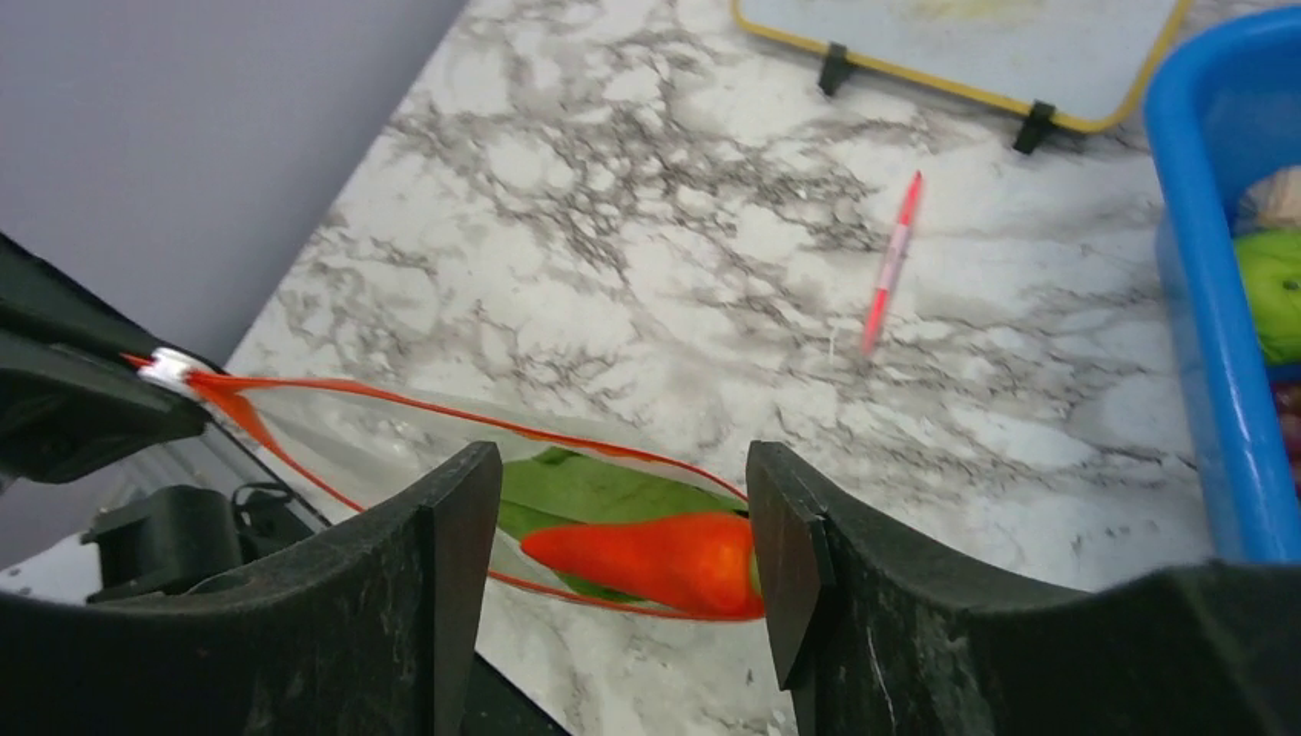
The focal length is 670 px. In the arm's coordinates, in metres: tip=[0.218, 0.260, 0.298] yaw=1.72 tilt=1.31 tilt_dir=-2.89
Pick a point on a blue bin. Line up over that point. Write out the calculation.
Blue bin: at (1226, 85)
Going straight down, the gripper lands at: (816, 580)
Error right in the picture ≈ 0.222 m
Error up in the picture ≈ 0.195 m
Picture right, in the arm's axes = (cos(yaw), sin(yaw)) = (cos(1.72), sin(1.72)) = (-0.149, 0.989)
Picture up, in the arm's axes = (-sin(yaw), cos(yaw)) = (-0.989, -0.149)
Move = error right × picture right + error up × picture up = 0.222 × (-0.149, 0.989) + 0.195 × (-0.989, -0.149) = (-0.226, 0.191) m
Goal = tip + move = (0.218, 0.260) + (-0.226, 0.191) = (-0.008, 0.451) m
Distance to move = √((-0.226)² + 0.191²) = 0.296 m
Lined up to begin with (within 0.02 m)? 0.296 ≥ 0.02, so no
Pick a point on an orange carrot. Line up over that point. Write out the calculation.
Orange carrot: at (675, 560)
Going straight down, the gripper lands at: (816, 580)
Error right in the picture ≈ -0.028 m
Error up in the picture ≈ -0.007 m (measured parallel to the ground, though from here the point appears above the landing spot)
Picture right, in the arm's axes = (cos(yaw), sin(yaw)) = (cos(1.72), sin(1.72)) = (-0.149, 0.989)
Picture up, in the arm's axes = (-sin(yaw), cos(yaw)) = (-0.989, -0.149)
Move = error right × picture right + error up × picture up = -0.028 × (-0.149, 0.989) + (-0.007) × (-0.989, -0.149) = (0.011, -0.027) m
Goal = tip + move = (0.218, 0.260) + (0.011, -0.027) = (0.229, 0.233) m
Distance to move = √(0.011² + (-0.027)²) = 0.029 m
Lined up to begin with (within 0.02 m)? 0.029 ≥ 0.02, so no
